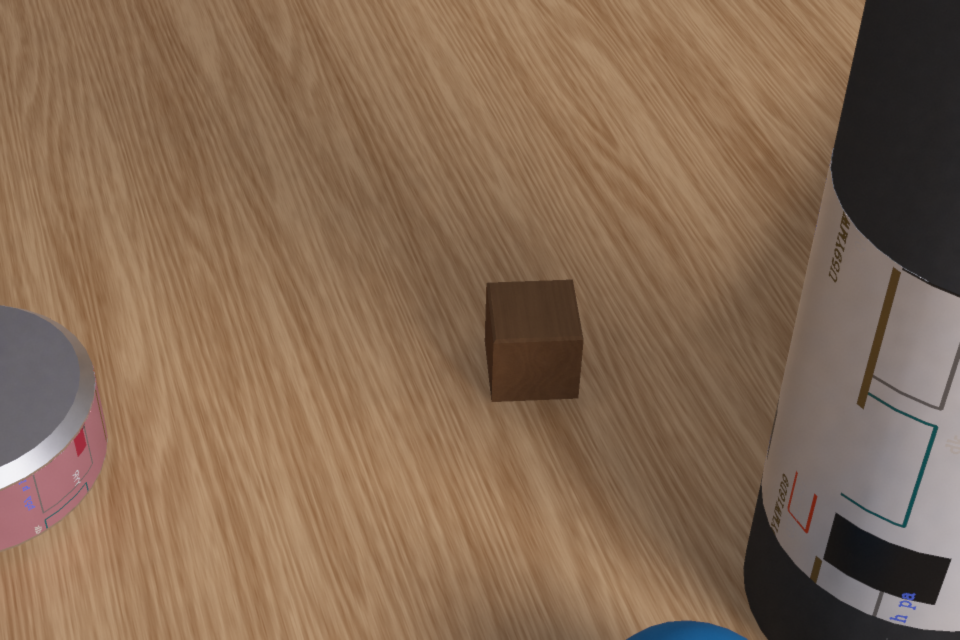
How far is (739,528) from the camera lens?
19.31 inches

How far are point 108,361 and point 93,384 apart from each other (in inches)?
2.07

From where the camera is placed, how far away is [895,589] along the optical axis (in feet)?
1.34

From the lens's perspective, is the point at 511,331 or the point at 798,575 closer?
the point at 798,575

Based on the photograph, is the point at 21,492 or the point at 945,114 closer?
the point at 945,114

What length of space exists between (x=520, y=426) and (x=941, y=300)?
0.660ft

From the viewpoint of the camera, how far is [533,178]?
61.8 cm

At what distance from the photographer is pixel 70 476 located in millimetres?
477

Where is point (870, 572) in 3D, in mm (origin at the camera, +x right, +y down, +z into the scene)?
(102, 66, 408)

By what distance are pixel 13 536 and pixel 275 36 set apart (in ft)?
0.96

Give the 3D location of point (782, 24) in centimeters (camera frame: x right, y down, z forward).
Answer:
(13.6, -13.3, 70.3)

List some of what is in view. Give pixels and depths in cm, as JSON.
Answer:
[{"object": "cube", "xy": [533, 340], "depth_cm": 50.9}]

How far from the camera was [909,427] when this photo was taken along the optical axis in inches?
14.61

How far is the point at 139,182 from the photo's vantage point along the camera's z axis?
611mm

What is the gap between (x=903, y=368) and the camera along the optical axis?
1.187 feet

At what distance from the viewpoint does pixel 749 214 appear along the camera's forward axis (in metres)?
0.60

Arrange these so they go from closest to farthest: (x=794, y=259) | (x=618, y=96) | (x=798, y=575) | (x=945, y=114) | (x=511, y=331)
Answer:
(x=945, y=114) < (x=798, y=575) < (x=511, y=331) < (x=794, y=259) < (x=618, y=96)

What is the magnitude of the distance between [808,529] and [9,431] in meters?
0.23
